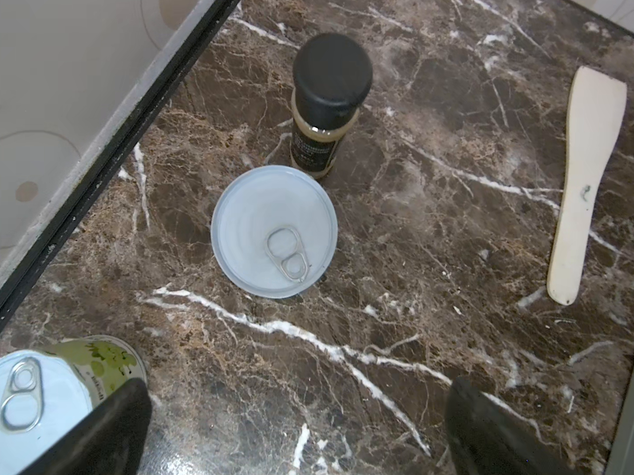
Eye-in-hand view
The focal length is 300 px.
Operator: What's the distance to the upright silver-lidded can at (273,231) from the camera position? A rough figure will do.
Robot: 18 cm
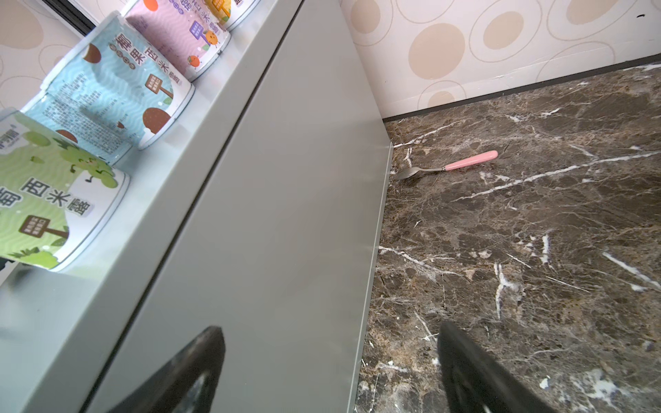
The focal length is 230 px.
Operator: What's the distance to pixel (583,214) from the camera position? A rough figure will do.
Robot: 32 cm
